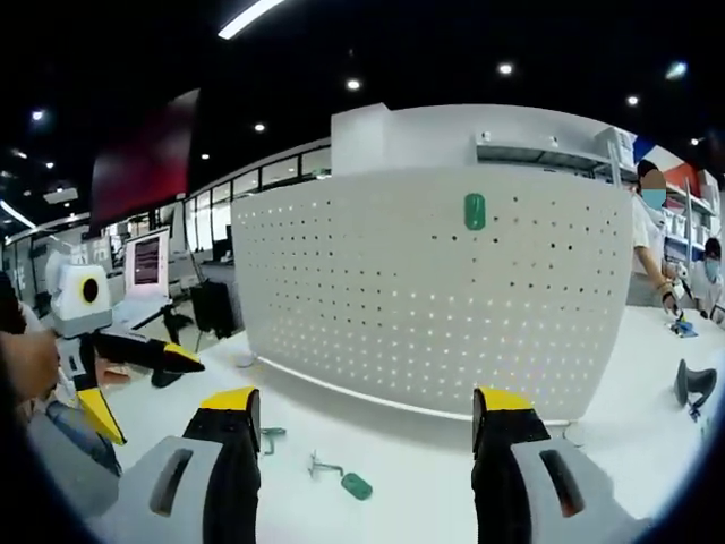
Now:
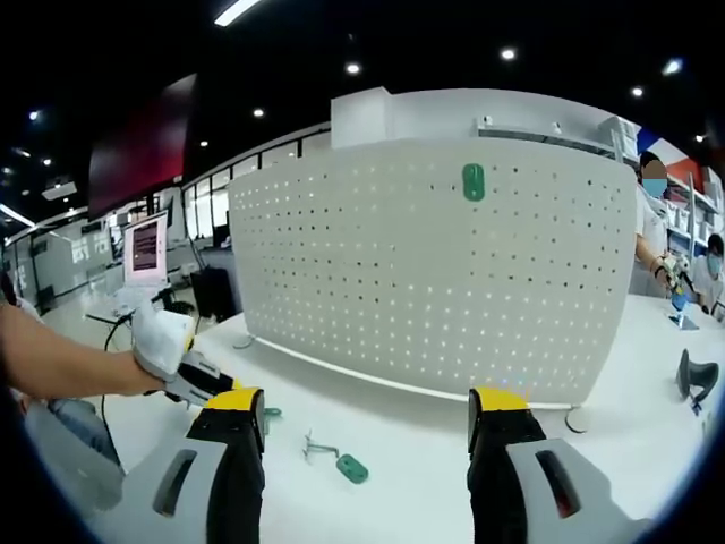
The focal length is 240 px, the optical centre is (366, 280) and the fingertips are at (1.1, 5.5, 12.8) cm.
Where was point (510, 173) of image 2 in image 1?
[510, 202]
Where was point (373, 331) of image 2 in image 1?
[375, 354]
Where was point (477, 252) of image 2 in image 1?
[477, 279]
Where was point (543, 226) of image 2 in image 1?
[541, 252]
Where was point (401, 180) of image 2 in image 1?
[403, 209]
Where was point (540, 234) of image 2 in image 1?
[539, 260]
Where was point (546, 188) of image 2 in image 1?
[545, 216]
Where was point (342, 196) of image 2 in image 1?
[345, 223]
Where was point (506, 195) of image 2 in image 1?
[506, 224]
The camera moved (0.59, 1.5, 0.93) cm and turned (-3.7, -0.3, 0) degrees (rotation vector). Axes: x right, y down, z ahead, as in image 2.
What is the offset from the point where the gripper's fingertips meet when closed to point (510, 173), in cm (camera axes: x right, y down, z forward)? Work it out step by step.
In image 1: (510, 202)
Lens distortion: too large to triangulate
Depth by eye ≈ 21.8 cm
Right of the camera ≈ 16.5 cm
Down from the camera ≈ -12.2 cm
Offset = (right, down, depth) − fingertips = (16.5, -12.2, 21.8) − (1.1, 5.5, 12.8) = (15.4, -17.7, 9.0) cm
Between the fingers? no
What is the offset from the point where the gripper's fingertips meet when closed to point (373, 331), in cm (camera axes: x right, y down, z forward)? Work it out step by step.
In image 1: (375, 354)
Lens distortion: small
With the camera's turn undone = (375, 354) rotated by (3.7, 0.3, 0) degrees = (376, 337)
Parallax in y = 337 − 331 = 6 px, too small to triangulate
Depth by eye ≈ 36.1 cm
Right of the camera = (x − centre x) × depth ÷ focal length = (373 − 366) × 36.1 ÷ 240 = 1.1 cm
Down from the camera = (y − centre y) × depth ÷ focal length = (331 − 280) × 36.1 ÷ 240 = 7.7 cm
Offset = (right, down, depth) − fingertips = (1.1, 7.7, 36.1) − (1.1, 5.5, 12.8) = (0.0, 2.2, 23.3) cm
Between the fingers? no
